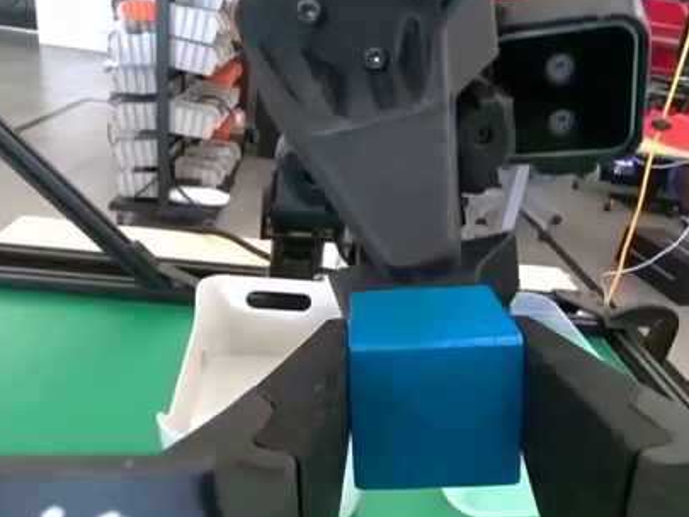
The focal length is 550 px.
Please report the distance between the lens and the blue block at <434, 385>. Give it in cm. 8.9 centimeters
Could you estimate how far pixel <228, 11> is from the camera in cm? 247.3 centimeters
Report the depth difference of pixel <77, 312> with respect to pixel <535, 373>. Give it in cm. 45.1 centimeters
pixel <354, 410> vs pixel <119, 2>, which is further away pixel <119, 2>
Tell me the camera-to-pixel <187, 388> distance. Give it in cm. 40.3 centimeters
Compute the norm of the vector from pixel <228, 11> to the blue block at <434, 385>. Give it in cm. 269.7 centimeters
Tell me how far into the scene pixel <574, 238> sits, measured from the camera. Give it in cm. 319.1 centimeters
